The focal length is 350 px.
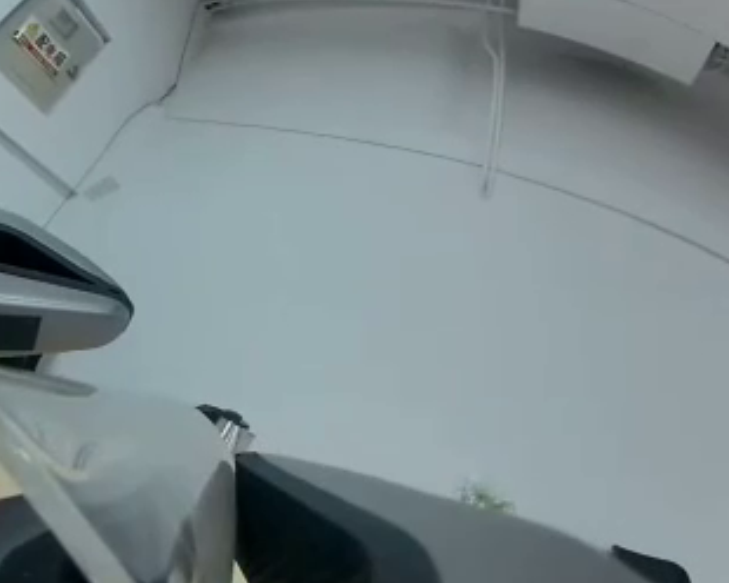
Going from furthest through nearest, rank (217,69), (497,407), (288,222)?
(217,69)
(288,222)
(497,407)

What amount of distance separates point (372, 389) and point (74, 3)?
2130 millimetres

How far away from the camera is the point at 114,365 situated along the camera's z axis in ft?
3.802

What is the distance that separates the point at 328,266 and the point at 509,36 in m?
1.557

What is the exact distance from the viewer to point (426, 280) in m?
1.256

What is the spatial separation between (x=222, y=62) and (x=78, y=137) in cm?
97.0

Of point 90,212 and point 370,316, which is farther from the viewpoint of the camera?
point 90,212

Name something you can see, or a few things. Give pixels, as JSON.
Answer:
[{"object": "cup", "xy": [3, 447]}]

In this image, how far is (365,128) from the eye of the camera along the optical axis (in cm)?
150.8

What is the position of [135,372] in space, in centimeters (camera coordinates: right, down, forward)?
(-85.6, 32.9, 115.0)

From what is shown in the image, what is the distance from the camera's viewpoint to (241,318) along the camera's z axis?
1223 millimetres

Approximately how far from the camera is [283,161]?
147.0 cm

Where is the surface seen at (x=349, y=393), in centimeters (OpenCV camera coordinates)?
(-3.8, 31.9, 112.7)

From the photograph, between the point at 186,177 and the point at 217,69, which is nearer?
the point at 186,177

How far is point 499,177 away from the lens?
1389mm

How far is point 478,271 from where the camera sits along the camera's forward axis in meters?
1.262

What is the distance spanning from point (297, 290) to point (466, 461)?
0.770 meters

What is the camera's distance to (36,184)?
46.24 inches
